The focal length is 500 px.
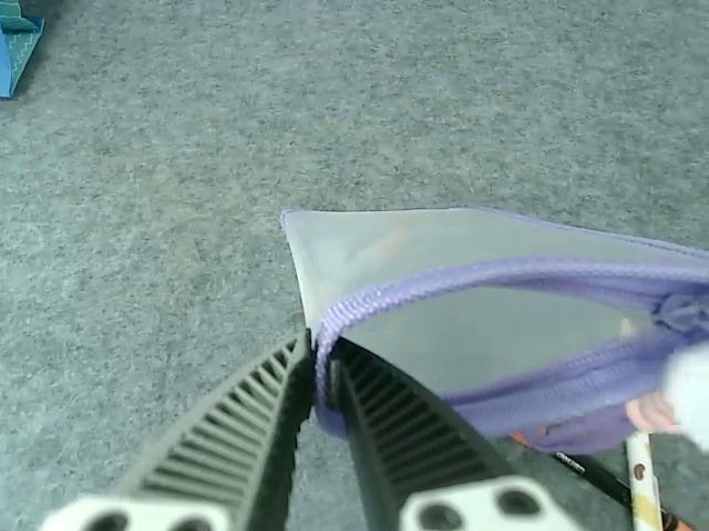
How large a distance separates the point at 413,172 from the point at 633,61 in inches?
7.71

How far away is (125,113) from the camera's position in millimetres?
348

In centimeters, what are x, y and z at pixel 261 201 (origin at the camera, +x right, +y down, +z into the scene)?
(-5.8, -4.1, 32.1)

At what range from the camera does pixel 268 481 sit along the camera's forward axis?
84 millimetres

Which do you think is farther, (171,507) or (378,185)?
(378,185)

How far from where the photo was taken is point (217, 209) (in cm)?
31.8

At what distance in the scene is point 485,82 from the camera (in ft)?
1.19

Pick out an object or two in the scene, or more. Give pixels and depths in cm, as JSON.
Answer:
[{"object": "patterned pencil", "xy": [641, 486], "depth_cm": 25.2}, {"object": "black pen", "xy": [586, 470], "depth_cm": 25.7}]

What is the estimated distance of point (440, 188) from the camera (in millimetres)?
327

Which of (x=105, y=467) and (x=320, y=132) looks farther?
(x=320, y=132)

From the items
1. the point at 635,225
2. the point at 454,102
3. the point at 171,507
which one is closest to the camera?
the point at 171,507

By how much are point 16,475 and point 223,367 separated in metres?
0.12

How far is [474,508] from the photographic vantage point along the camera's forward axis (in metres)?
0.07

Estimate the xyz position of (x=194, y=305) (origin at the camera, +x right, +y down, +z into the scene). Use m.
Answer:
(-0.092, 0.023, 0.292)

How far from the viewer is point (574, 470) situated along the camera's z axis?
257mm

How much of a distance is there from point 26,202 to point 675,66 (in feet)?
1.52

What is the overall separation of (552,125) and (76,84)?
0.34 m

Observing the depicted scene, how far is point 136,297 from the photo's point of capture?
29.4 cm
